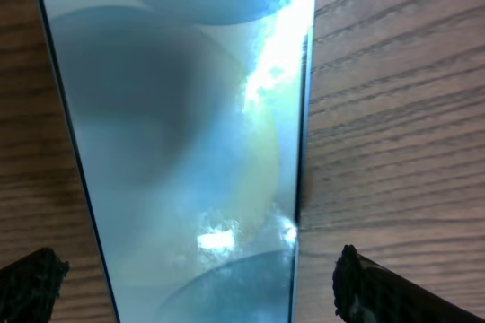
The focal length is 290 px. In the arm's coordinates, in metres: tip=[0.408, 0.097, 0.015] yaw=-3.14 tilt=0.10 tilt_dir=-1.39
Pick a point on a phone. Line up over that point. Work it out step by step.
Phone: pixel (181, 72)
Spot straight below the gripper: (200, 240)
Gap right in the picture ≈ -0.006 m
Gap up in the picture ≈ 0.060 m
Picture right, in the arm's axes = (cos(yaw), sin(yaw)) = (cos(-3.14), sin(-3.14)) = (-1.000, -0.002)
Picture up, in the arm's axes = (-sin(yaw), cos(yaw)) = (0.002, -1.000)
Move = gap right × picture right + gap up × picture up = -0.006 × (-1.000, -0.002) + 0.060 × (0.002, -1.000) = (0.006, -0.060) m
New position = tip + move = (0.408, 0.097) + (0.006, -0.060) = (0.414, 0.037) m
Distance to move = √(0.006² + (-0.060)²) = 0.060 m
Lined up before moving (within 0.02 m)? 0.060 ≥ 0.02, so no
